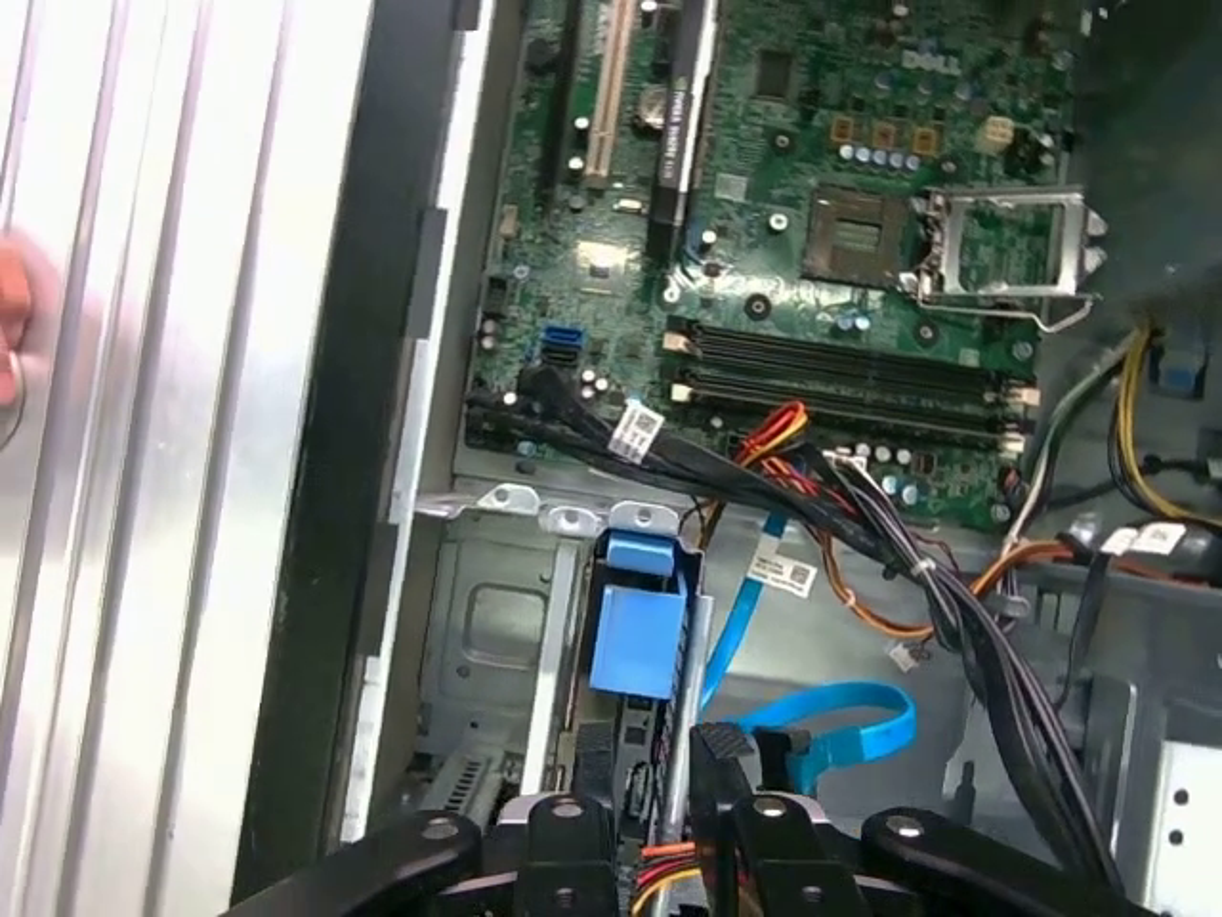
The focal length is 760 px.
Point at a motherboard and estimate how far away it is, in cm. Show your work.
Pixel: (774, 201)
Opposite edges: (503, 184), (1076, 278)
Size in pixels = sqrt((1076 - 503)^2 + (278 - 184)^2) = 581 px
True size ≈ 24.4 cm
Depth = focal length * true size / size in pixels = 760 * 24.4 / 581 = 31.9 cm
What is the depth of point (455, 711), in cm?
34.1
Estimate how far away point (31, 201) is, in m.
0.353
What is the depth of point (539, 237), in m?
0.334
